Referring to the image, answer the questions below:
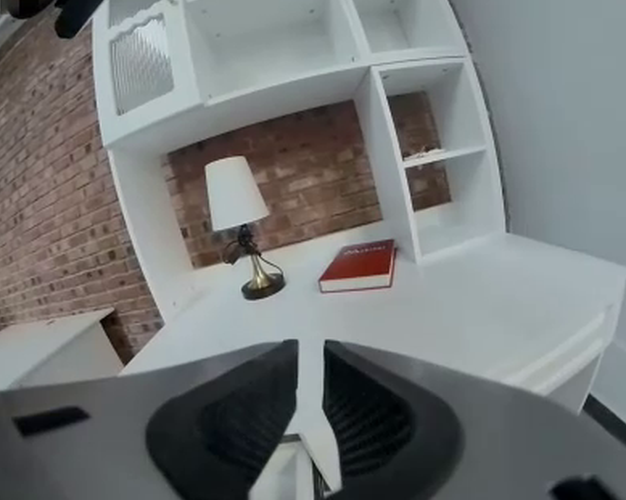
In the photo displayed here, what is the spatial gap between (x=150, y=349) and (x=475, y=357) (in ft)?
2.13

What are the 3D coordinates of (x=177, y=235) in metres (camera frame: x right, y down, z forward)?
(-0.468, -0.042, 0.778)

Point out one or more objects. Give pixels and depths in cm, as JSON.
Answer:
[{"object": "lamp", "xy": [232, 193], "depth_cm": 57.8}, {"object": "white desk", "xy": [501, 295], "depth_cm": 37.8}, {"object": "red book", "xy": [359, 266], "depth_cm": 61.2}]

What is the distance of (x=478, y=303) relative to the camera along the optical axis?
0.38m

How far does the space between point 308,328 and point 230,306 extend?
0.28 metres

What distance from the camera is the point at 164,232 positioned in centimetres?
70.2

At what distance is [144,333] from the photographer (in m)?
0.99

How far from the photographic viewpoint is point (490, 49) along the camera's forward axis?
2.110 ft

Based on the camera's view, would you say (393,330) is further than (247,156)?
No

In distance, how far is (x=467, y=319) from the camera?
1.182 ft

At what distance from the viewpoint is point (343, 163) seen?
2.713 ft

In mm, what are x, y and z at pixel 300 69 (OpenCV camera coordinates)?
(-43, -591, 672)

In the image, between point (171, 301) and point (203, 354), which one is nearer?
point (203, 354)

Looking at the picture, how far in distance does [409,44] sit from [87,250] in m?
1.58

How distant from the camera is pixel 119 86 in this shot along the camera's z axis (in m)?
0.44

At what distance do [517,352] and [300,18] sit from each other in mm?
1021

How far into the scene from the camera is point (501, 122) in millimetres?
777

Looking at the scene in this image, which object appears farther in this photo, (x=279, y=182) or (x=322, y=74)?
(x=279, y=182)
